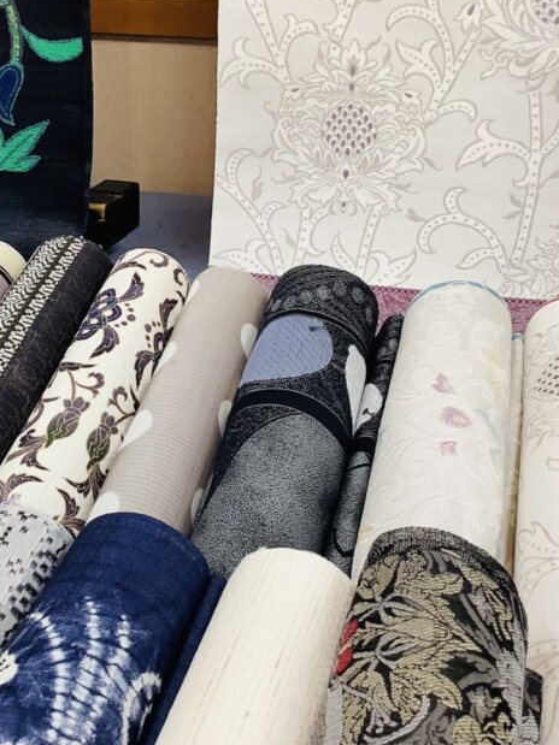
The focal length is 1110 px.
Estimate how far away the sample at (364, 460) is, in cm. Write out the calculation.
Opposite edges: (390, 316), (336, 566)
Real size ≈ 15.1 cm
Apparent size = √((390 - 336)² + (566 - 316)²) = 256 px
Distance from the camera = focal length · real size / apparent size = 1110 · 15.1 / 256 = 65.5 cm
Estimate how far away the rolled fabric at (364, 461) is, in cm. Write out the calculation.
Opposite edges: (390, 317), (336, 566)
Real size ≈ 15.0 cm
Apparent size = √((390 - 336)² + (566 - 317)²) = 255 px
Distance from the camera = focal length · real size / apparent size = 1110 · 15.0 / 255 = 65.3 cm
